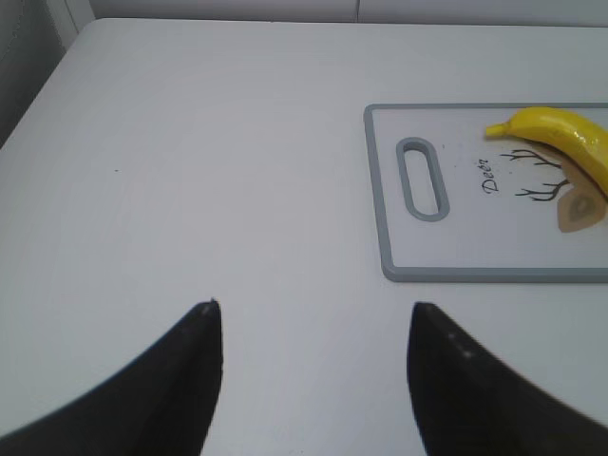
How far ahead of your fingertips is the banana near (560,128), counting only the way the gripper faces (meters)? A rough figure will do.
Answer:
0.36 m
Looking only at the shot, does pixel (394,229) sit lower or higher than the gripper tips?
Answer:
Higher
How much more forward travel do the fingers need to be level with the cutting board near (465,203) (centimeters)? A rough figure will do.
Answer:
31 cm
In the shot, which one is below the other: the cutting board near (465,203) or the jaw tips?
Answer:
The jaw tips
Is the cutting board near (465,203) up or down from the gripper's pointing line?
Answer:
Down
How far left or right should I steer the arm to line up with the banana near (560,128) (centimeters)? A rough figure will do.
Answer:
Right 24 cm
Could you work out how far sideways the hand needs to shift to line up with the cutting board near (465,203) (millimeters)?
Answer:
Right 144 mm
